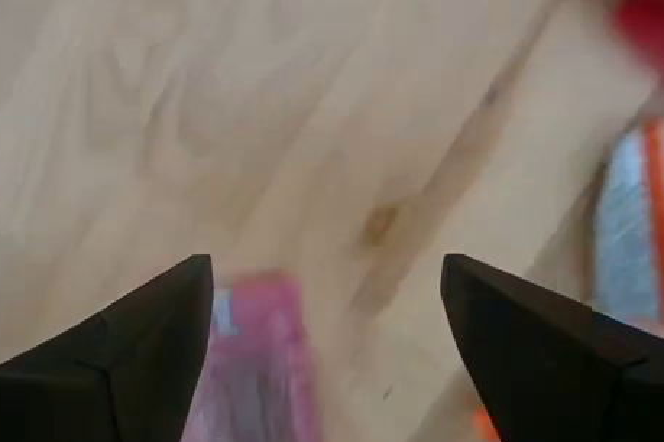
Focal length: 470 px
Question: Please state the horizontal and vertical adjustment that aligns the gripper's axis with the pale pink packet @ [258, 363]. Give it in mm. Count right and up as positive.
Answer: -20, -61

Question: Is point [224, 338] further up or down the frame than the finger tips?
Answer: down

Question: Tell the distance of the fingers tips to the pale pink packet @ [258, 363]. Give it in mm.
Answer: 78

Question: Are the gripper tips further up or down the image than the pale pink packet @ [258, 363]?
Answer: up

